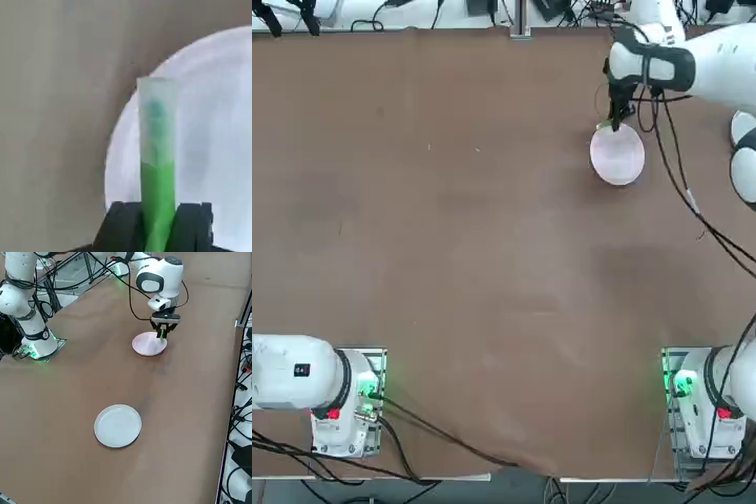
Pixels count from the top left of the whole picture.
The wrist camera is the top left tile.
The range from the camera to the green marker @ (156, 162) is 13 centimeters.
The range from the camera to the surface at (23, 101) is 21 centimeters.
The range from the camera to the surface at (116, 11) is 20 centimeters.
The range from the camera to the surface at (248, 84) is 20 centimeters.
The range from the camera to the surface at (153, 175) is 13 centimeters.
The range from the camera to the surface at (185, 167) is 21 centimeters.
